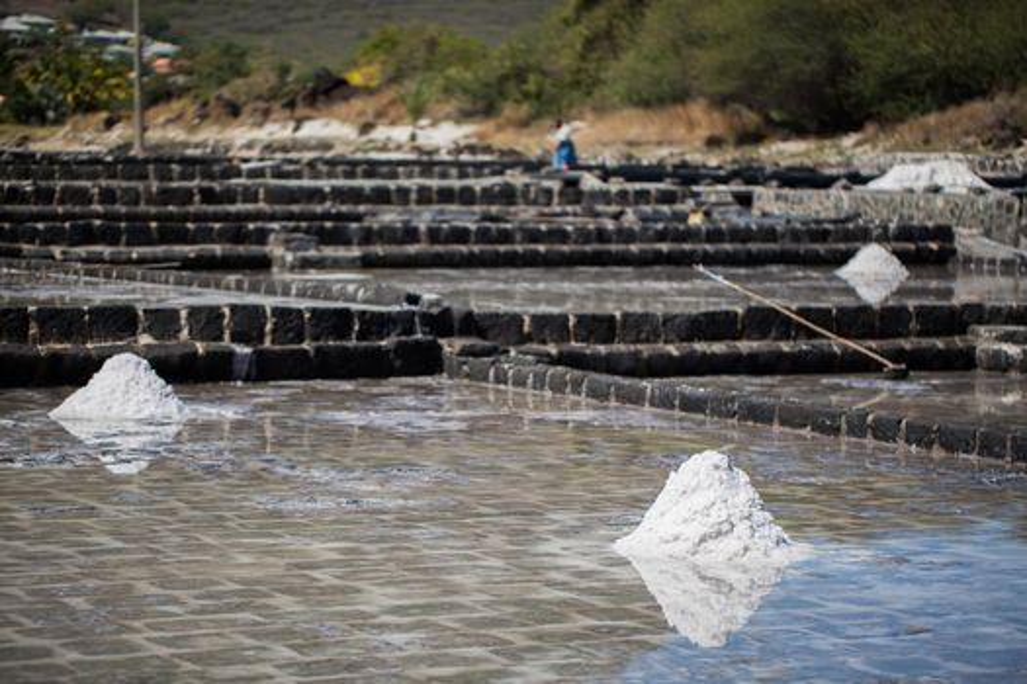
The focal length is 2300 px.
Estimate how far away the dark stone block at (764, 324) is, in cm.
1703.1
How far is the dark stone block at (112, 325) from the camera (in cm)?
1543.0
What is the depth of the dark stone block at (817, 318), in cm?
1731.2
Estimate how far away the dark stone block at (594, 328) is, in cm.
1673.4
